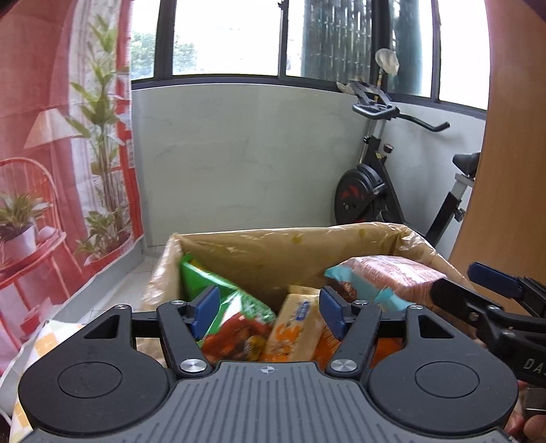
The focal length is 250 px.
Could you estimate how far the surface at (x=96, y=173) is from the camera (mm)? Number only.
852
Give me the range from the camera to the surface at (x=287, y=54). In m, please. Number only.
1.329
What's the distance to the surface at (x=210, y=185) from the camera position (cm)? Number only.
140.5
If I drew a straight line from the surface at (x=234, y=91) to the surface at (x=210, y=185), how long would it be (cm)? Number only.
55.2
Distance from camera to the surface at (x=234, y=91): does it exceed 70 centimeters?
Yes.
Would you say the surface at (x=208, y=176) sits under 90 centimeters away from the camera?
No.
